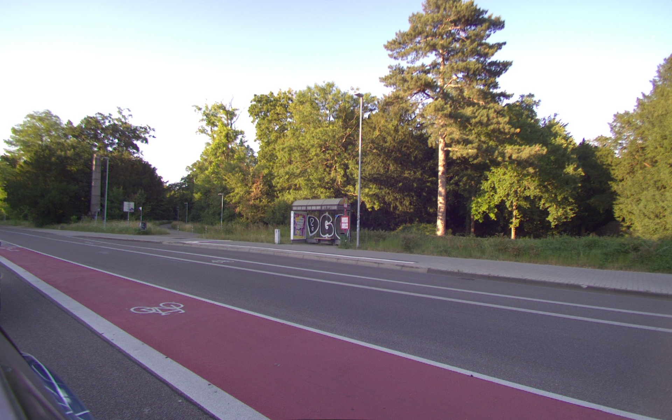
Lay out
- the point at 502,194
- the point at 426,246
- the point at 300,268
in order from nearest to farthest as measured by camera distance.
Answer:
the point at 300,268 → the point at 426,246 → the point at 502,194

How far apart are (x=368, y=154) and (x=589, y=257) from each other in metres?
27.1

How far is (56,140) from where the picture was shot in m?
57.7

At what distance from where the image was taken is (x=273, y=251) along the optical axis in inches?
693

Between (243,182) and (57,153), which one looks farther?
(57,153)

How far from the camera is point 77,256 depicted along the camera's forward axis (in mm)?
14522

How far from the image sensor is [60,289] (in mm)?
7352

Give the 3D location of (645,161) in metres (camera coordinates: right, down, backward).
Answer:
(30.62, -4.50, -33.95)

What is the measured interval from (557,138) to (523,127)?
222 inches

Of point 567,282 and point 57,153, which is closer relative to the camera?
point 567,282

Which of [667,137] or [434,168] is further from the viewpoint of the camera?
[434,168]

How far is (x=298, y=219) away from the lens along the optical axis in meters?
23.9

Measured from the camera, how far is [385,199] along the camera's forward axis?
146 feet

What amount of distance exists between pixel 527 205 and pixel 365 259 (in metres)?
33.7

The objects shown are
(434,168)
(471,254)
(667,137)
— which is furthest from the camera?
(434,168)

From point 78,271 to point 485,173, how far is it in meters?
46.1

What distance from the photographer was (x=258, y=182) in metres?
38.4

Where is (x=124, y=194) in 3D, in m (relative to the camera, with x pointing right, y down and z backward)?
(-33.99, -2.29, -57.59)

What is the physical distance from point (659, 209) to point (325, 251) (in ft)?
88.8

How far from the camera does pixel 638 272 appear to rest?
38.4ft

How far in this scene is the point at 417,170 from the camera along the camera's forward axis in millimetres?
46090

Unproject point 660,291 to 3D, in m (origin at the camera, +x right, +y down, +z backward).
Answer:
(7.77, 1.89, -8.22)

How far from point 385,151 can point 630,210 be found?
2561 centimetres
